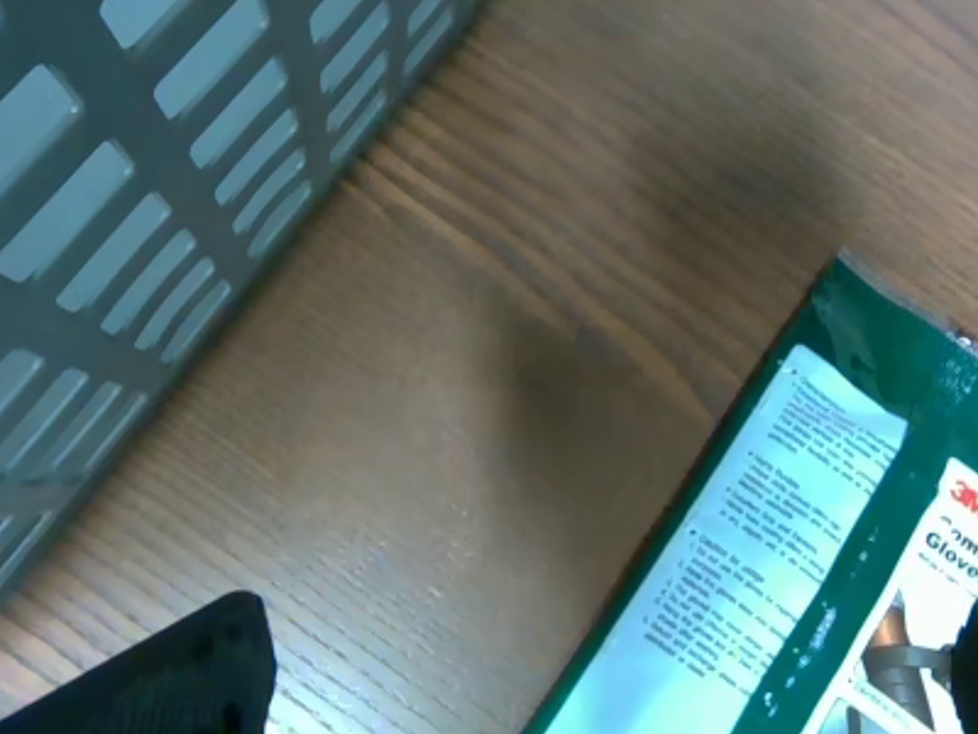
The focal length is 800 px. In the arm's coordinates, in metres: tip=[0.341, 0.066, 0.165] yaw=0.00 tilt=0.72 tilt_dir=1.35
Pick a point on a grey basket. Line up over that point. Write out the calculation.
Grey basket: pixel (111, 79)
Going straight down, the gripper lands at: (502, 588)
Error right in the image ≈ -0.072 m
Error up in the image ≈ 0.078 m
Image right, in the arm's axes = (cos(yaw), sin(yaw)) = (cos(0.00), sin(0.00)) = (1.000, 0.000)
Image up, in the arm's axes = (-sin(yaw), cos(yaw)) = (0.000, 1.000)
Move = error right * image right + error up * image up = -0.072 * (1.000, 0.000) + 0.078 * (0.000, 1.000) = (-0.072, 0.078) m
Goal = tip + move = (0.341, 0.066) + (-0.072, 0.078) = (0.269, 0.144) m
Length of the move = sqrt((-0.072)^2 + 0.078^2) = 0.106 m
Lined up already (within 0.02 m)? 0.106 >= 0.02, so no
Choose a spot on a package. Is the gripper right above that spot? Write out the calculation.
Package: pixel (905, 488)
Going straight down, the gripper lands at: (502, 588)
Error right in the image ≈ 0.139 m
Error up in the image ≈ 0.035 m
Image right, in the arm's axes = (cos(yaw), sin(yaw)) = (cos(0.00), sin(0.00)) = (1.000, 0.000)
Image up, in the arm's axes = (-sin(yaw), cos(yaw)) = (0.000, 1.000)
Move = error right * image right + error up * image up = 0.139 * (1.000, 0.000) + 0.035 * (0.000, 1.000) = (0.139, 0.035) m
Goal = tip + move = (0.341, 0.066) + (0.139, 0.035) = (0.480, 0.101) m
Length of the move = sqrt(0.139^2 + 0.035^2) = 0.143 m
Lined up (within 0.02 m)? 0.143 >= 0.02, so no
